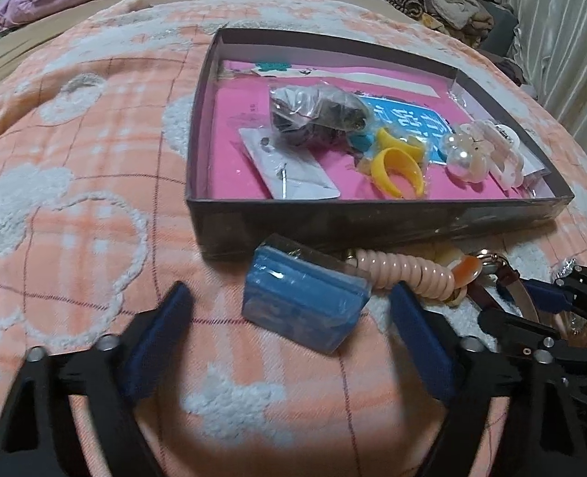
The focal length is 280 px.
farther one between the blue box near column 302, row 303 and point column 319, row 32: point column 319, row 32
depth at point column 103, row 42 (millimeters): 273
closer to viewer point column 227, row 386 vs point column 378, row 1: point column 227, row 386
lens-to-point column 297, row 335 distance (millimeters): 106
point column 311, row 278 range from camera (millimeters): 98
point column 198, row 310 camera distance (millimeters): 112
